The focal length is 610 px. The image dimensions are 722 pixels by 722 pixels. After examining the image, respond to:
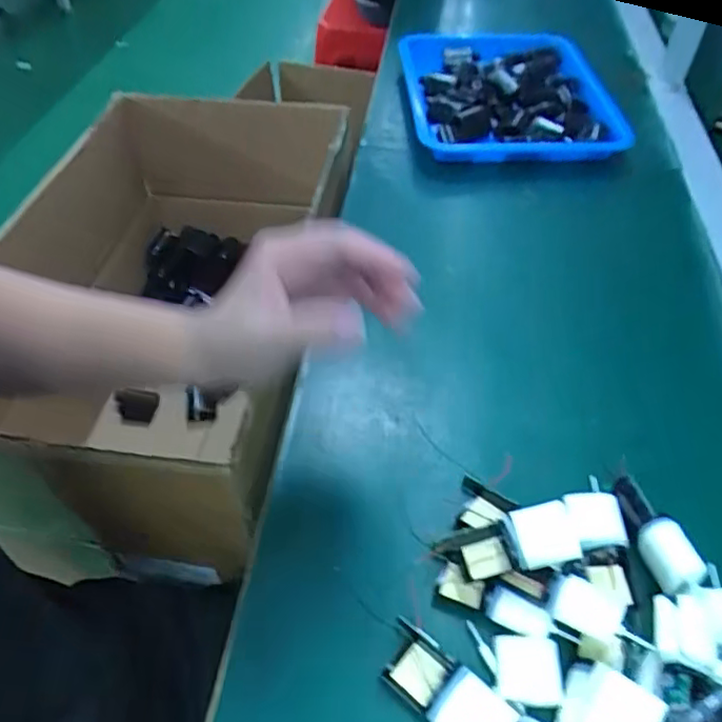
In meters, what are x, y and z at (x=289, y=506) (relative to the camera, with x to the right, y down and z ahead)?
(-0.053, 0.109, 0.453)

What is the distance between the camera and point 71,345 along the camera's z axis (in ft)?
1.318

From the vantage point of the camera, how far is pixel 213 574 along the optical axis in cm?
54.4

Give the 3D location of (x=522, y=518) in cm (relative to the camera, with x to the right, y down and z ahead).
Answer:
(10.6, 10.3, 39.9)

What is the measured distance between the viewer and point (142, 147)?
0.788m

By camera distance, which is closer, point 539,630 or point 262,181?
point 539,630

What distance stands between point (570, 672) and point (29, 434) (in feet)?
1.260

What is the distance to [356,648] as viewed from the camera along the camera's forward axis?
0.383 metres

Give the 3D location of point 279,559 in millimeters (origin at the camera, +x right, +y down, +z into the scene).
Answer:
(-57, 138, 424)

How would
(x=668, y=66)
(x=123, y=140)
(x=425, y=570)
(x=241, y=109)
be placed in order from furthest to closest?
(x=668, y=66) > (x=123, y=140) > (x=241, y=109) > (x=425, y=570)

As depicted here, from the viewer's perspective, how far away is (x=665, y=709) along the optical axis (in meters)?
0.314

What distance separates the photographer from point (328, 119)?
2.325 ft

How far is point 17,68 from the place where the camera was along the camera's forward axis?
207.2 centimetres

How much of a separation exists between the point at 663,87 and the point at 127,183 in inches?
30.10

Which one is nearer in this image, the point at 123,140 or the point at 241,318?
the point at 241,318

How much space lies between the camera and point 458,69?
86.7 cm

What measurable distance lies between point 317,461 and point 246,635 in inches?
5.32

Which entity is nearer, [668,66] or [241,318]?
[241,318]

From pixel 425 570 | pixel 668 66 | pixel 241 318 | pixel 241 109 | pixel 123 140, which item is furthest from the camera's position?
pixel 668 66

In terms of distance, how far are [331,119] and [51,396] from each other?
46.1 centimetres

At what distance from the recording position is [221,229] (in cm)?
91.0

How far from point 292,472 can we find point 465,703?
0.201 metres

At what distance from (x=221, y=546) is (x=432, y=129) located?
1.890 feet
